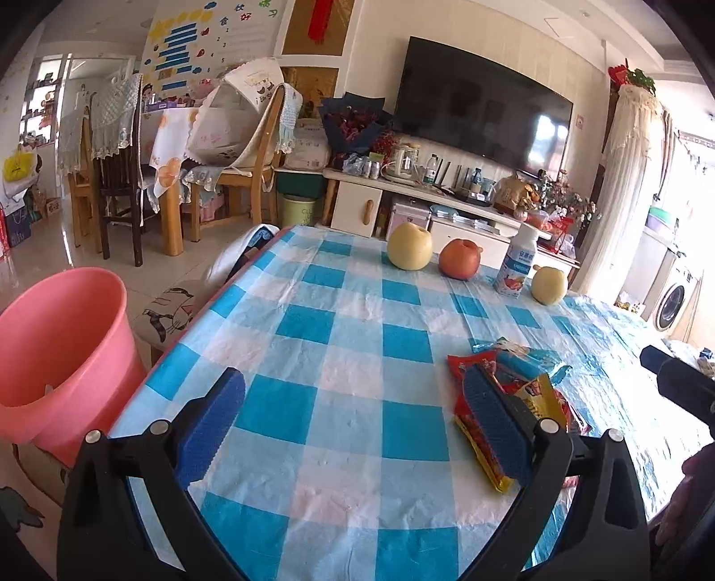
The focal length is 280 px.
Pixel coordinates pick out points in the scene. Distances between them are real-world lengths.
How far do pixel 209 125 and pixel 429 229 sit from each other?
1.318 m

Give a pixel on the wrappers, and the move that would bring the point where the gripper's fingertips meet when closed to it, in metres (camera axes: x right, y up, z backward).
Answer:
(532, 388), offset (0.159, -0.051, -0.065)

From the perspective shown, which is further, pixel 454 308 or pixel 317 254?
pixel 317 254

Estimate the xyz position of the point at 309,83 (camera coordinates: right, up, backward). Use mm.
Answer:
(-282, 1341, -1379)

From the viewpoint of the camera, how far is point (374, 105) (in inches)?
54.53

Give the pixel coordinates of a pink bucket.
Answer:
[58, 353]

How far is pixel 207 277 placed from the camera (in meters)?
0.336

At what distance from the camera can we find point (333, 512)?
13.1 cm

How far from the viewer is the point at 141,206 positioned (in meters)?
0.983

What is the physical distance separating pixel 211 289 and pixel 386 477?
1.025 ft

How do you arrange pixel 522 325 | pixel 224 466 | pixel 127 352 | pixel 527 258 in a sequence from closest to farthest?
1. pixel 224 466
2. pixel 127 352
3. pixel 522 325
4. pixel 527 258

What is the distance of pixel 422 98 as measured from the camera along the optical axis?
1.327m

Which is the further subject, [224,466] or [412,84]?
[412,84]

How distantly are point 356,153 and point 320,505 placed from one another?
1.607 metres

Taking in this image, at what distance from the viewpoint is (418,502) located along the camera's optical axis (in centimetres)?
14.3

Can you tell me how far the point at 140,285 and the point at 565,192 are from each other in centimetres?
261.9

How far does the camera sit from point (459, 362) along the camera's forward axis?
0.267m

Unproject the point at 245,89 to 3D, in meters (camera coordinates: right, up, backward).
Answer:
(-0.501, 0.940, -0.945)

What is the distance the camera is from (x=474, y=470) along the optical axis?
0.167 m

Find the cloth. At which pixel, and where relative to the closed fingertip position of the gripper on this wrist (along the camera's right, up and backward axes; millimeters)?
(339, 330), offset (-14, -7, -162)
